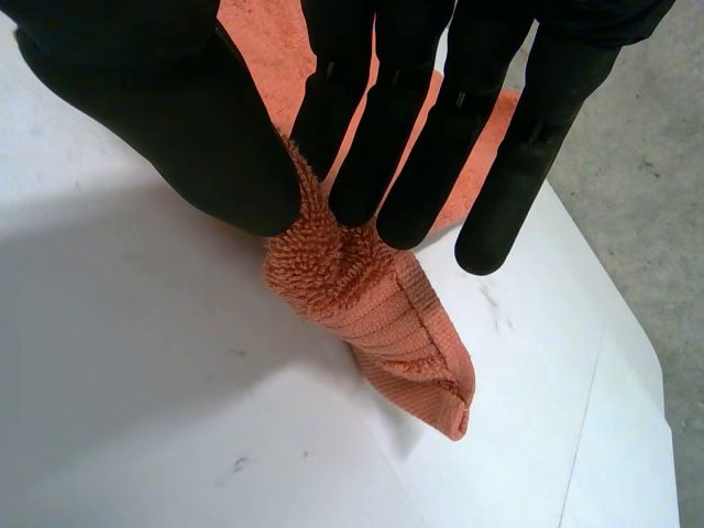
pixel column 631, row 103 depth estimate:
53.2 cm
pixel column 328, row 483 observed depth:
14.6 cm
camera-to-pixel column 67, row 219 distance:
12.8 cm
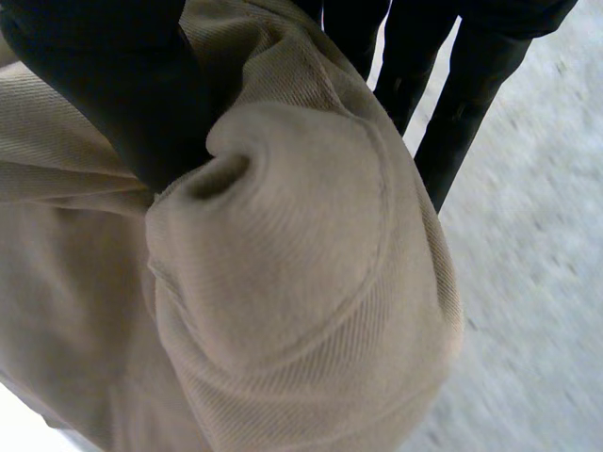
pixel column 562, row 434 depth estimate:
43.5 cm
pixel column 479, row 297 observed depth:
47.8 cm
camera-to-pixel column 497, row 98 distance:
55.7 cm
